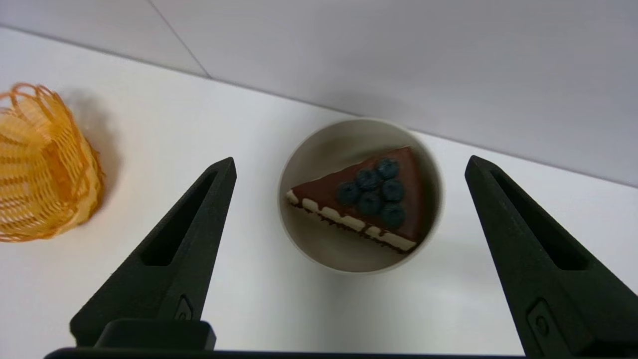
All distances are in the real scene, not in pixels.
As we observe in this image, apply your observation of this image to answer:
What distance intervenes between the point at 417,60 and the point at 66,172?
374 mm

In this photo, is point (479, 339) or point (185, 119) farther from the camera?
point (185, 119)

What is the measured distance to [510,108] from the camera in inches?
9.47

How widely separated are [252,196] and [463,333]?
0.22 metres

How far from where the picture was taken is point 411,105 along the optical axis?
0.29 m

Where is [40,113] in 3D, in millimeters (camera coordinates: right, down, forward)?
(-322, -80, 369)

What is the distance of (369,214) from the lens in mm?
258

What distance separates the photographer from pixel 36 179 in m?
0.34

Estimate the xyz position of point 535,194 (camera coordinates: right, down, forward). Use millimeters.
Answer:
(183, 9, 277)

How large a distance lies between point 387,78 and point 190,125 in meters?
0.23

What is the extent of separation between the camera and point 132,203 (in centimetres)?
34.2

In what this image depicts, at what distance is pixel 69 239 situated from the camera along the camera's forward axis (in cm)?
33.4

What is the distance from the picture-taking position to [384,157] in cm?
27.3

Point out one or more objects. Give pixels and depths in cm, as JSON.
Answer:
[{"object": "grey-white bowl", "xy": [360, 196], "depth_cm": 26.6}]

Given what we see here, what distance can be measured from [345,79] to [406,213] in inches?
5.08

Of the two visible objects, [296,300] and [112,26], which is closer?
[296,300]

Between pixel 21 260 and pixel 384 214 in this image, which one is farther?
pixel 21 260

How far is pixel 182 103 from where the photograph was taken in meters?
0.39
